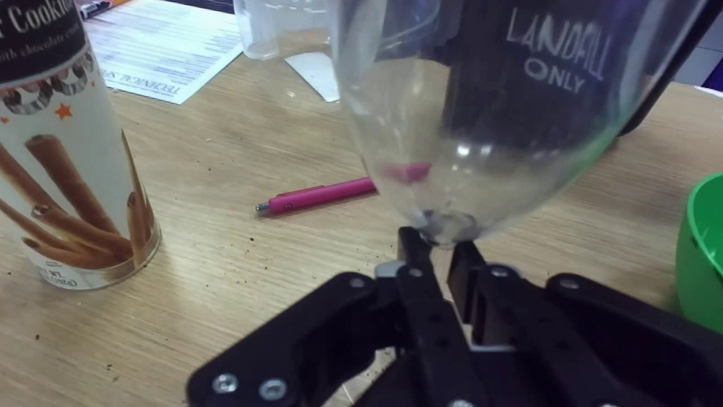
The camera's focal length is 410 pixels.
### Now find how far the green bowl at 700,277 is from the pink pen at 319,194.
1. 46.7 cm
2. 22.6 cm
2

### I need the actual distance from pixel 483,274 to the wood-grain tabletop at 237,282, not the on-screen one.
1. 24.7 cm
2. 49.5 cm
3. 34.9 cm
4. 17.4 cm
4

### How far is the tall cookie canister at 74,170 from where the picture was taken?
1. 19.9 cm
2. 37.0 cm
1

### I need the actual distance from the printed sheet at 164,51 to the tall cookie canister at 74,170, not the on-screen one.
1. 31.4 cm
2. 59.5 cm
1

